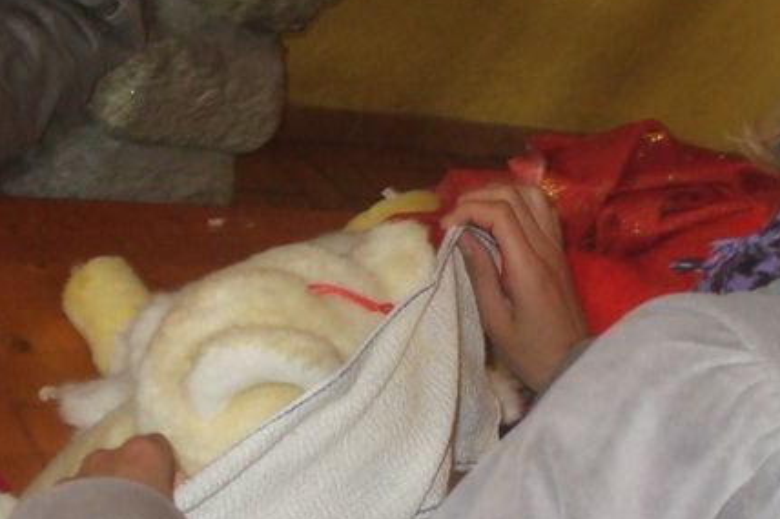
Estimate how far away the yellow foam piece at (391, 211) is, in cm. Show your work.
Endpoints: (347, 222), (437, 207)
Actual size ≈ 9.0 cm
Size in pixels = √((437 − 347)² + (222 − 207)²) = 91 px
Focal length ≈ 1310 px
Distance from the camera = focal length × actual size ÷ size in pixels = 1310 × 9.0 ÷ 91 = 129.6 cm
